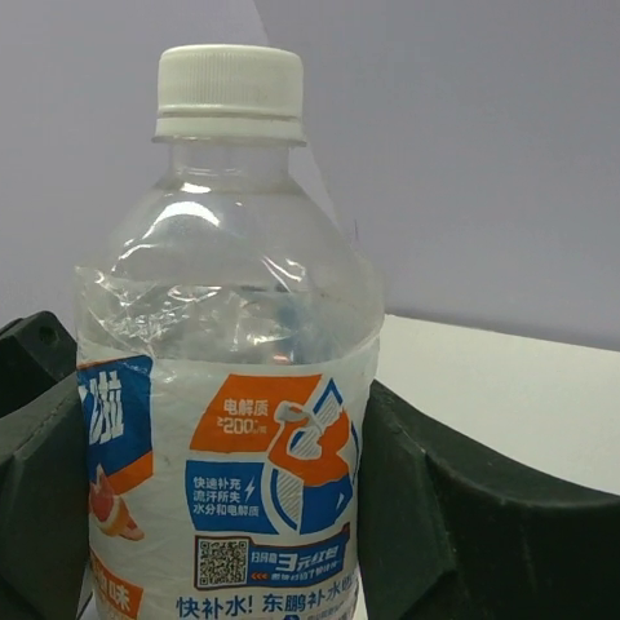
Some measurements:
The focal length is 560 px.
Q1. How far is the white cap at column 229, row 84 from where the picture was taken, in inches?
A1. approximately 4.1 in

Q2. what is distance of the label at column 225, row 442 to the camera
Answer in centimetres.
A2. approximately 9.9 cm

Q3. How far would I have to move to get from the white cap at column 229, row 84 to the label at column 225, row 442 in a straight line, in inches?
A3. approximately 2.6 in

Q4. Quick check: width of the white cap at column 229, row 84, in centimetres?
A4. approximately 1.7 cm

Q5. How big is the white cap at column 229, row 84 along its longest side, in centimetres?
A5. approximately 2.8 cm

